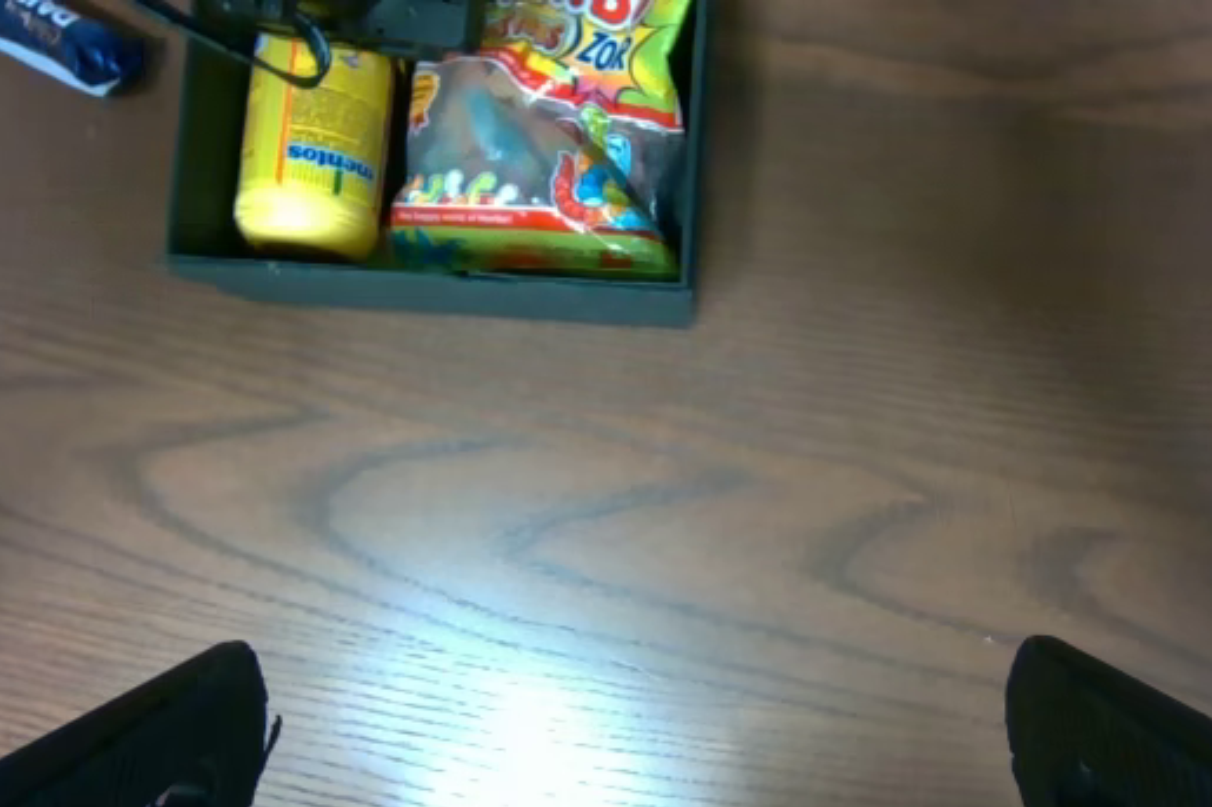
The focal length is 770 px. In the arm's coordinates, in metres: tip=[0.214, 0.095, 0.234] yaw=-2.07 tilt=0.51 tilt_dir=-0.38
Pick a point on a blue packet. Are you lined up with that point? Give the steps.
Blue packet: pixel (62, 43)
Where the gripper would land: (662, 544)
Gap right in the picture: about -0.274 m
Gap up in the picture: about 0.224 m
Picture right, in the arm's axes = (cos(yaw), sin(yaw)) = (cos(-2.07), sin(-2.07)) = (-0.479, -0.878)
Picture up, in the arm's axes = (-sin(yaw), cos(yaw)) = (0.878, -0.479)
Move = gap right * picture right + gap up * picture up = -0.274 * (-0.479, -0.878) + 0.224 * (0.878, -0.479) = (0.328, 0.133) m
Target = tip + move = (0.214, 0.095) + (0.328, 0.133) = (0.542, 0.228) m
Distance to move = sqrt(0.328^2 + 0.133^2) = 0.354 m
Lined up (within 0.02 m)? 0.354 >= 0.02, so no
